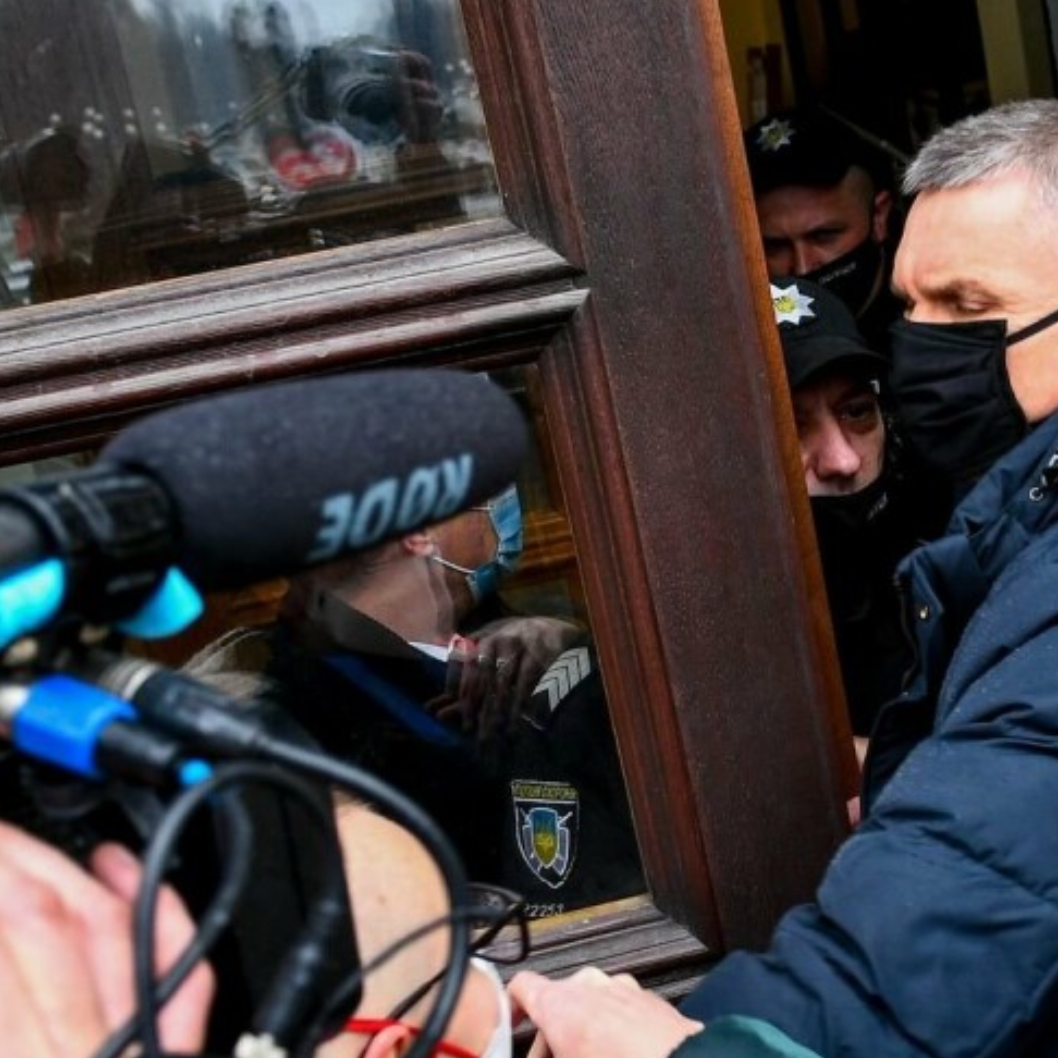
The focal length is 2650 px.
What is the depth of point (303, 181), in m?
1.668
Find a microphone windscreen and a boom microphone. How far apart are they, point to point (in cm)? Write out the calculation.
Microphone windscreen: at (325, 466), depth ≈ 92.5 cm
Boom microphone: at (164, 506), depth ≈ 90.8 cm
Gap across the image ≈ 5.4 cm
Depth gap = 92.5 - 90.8 = 1.7 cm
Straight-line distance = √(gap across the image² + depth gap²) = √(5.4² + 1.7²) = 5.7 cm
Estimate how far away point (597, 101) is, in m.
1.655
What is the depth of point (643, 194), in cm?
167.8
